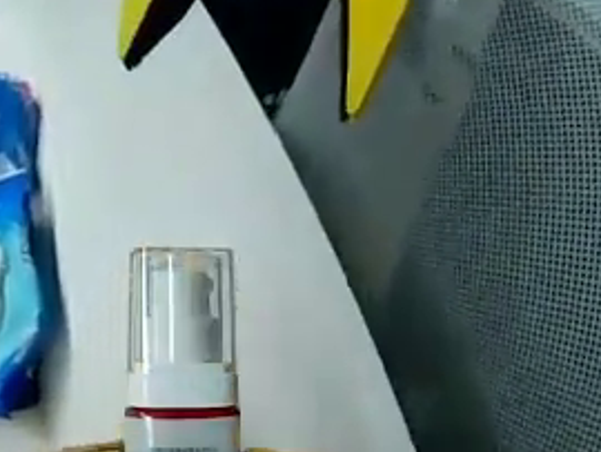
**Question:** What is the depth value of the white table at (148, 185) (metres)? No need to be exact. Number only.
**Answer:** 0.35

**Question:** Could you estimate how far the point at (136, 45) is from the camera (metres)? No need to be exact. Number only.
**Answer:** 0.15

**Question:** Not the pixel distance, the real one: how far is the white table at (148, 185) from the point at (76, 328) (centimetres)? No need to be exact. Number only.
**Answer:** 13

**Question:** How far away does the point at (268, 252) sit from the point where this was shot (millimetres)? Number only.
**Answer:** 323

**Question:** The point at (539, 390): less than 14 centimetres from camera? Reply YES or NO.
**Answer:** NO

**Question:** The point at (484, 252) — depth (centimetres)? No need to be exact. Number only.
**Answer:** 26

